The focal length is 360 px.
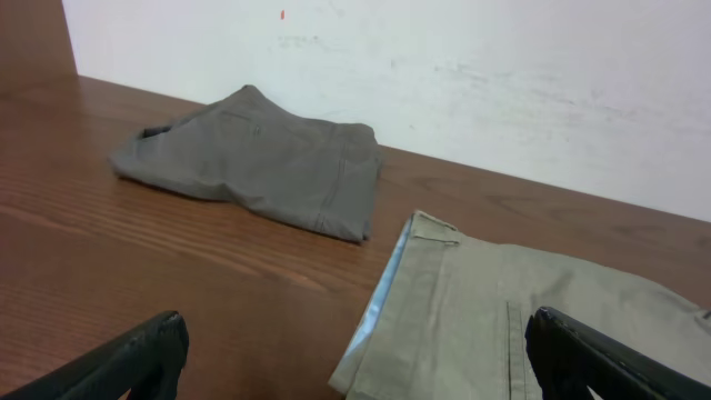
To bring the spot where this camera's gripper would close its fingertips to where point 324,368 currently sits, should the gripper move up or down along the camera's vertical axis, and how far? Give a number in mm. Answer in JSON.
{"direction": "down", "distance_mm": 87}

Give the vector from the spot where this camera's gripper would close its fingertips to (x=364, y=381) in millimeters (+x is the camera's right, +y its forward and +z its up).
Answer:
(6, 160, -95)

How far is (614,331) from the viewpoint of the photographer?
0.341m

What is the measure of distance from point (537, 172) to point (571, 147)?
0.063 m

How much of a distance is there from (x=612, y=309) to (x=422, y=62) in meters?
0.386

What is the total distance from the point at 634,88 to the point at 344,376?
1.821ft

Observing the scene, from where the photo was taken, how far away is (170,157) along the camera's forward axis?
0.401 m

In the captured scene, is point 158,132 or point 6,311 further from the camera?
point 158,132

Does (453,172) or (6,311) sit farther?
(453,172)

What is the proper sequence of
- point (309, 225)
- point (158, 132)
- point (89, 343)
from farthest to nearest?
point (158, 132) > point (309, 225) > point (89, 343)

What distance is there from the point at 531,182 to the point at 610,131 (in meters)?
0.133

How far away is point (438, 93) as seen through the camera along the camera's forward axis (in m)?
0.543

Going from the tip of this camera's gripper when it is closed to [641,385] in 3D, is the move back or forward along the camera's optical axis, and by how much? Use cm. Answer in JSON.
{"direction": "back", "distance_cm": 3.5}

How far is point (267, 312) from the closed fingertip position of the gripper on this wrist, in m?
0.213

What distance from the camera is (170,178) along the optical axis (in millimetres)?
378

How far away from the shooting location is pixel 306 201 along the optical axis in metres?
0.387

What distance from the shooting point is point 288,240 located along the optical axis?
1.199 ft

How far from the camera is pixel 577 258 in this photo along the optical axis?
1.402 feet

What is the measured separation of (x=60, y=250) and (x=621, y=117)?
2.303ft

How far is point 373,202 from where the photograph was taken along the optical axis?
1.489 feet

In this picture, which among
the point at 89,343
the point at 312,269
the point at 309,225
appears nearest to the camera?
the point at 89,343

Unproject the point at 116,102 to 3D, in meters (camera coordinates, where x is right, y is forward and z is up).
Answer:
(-0.371, 0.548, 0.150)

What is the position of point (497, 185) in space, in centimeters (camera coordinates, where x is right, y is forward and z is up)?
(21.9, 56.7, 2.5)

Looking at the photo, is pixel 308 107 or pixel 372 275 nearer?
pixel 372 275

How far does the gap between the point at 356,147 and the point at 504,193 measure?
24.1 cm

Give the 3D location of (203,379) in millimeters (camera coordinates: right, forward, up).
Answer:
(-102, 236, -118)

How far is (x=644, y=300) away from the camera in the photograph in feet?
1.268
